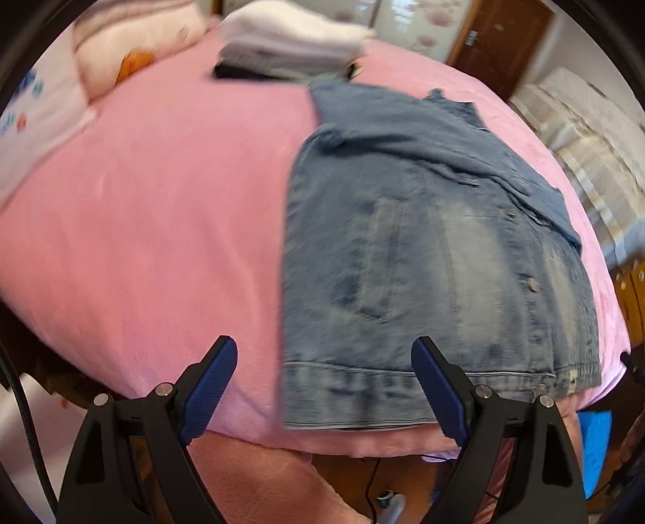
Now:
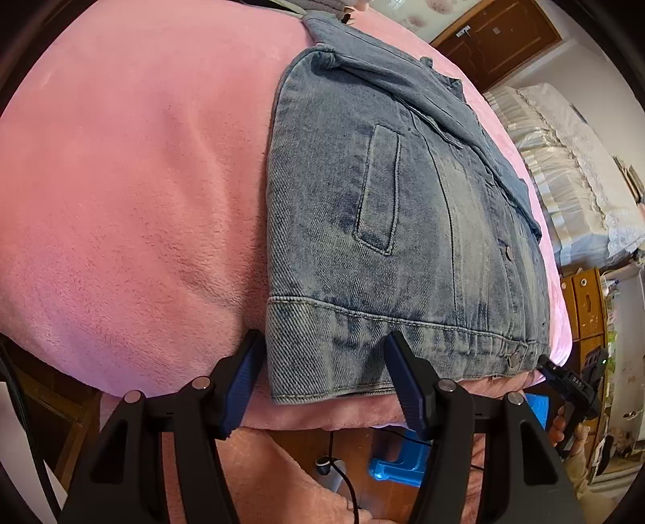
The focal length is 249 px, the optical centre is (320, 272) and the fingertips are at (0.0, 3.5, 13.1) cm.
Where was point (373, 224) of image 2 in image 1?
[370, 298]
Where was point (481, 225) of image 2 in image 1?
[492, 268]
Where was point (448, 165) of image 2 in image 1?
[456, 214]
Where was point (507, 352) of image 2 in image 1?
[530, 386]
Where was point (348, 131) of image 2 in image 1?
[350, 215]
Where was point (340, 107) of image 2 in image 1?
[342, 192]
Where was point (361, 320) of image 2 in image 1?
[358, 374]
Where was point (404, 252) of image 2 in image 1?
[399, 317]
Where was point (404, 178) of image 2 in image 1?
[402, 247]
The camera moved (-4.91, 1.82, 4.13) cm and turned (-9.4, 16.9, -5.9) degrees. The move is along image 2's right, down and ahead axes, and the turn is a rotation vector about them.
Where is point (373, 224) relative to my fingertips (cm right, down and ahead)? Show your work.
In image 1: (370, 298)
Lens distortion: small
With the camera's turn undone = (370, 298) rotated by (9.4, -16.9, 5.9) degrees = (295, 258)
Parallax in x = 295 - 373 = -78 px
Pixels from centre = 295 - 320 = -25 px
Depth = (focal length * move right - pixels from centre * move ahead) / parallax = (249 * (-4.91) - (-25) * 4.13) / (-78) = (-1222.59 - (-103.25)) / (-78) = -1119.34 / (-78) = 14.4 cm
Right of the camera = (x - centre x) * depth / focal length = (373 - 320) * 14.4 / 249 = 3.1 cm
Down from the camera = (y - centre y) * depth / focal length = (224 - 272) * 14.4 / 249 = -2.8 cm
Offset = (right, down, depth) - fingertips = (3.1, -2.8, 14.4) - (0.0, 3.5, 13.1) = (3.1, -6.3, 1.3) cm
Between the fingers? no
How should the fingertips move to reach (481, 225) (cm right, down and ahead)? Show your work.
In image 1: (492, 268)
Lens distortion: noticeable, but triangulation still works here
With the camera's turn undone = (492, 268) rotated by (9.4, -16.9, 5.9) degrees = (402, 242)
Parallax in x = 402 - 481 = -79 px
Pixels from centre = 402 - 320 = 82 px
Depth = (focal length * move right - pixels from centre * move ahead) / parallax = (249 * (-4.91) - 82 * 4.13) / (-79) = (-1222.59 - 338.66) / (-79) = -1561.25 / (-79) = 19.8 cm
Right of the camera ≈ 15.3 cm
Down from the camera ≈ -4.5 cm
Offset = (right, down, depth) - fingertips = (15.3, -4.5, 19.8) - (0.0, 3.5, 13.1) = (15.3, -8.0, 6.7) cm
Between the fingers? no
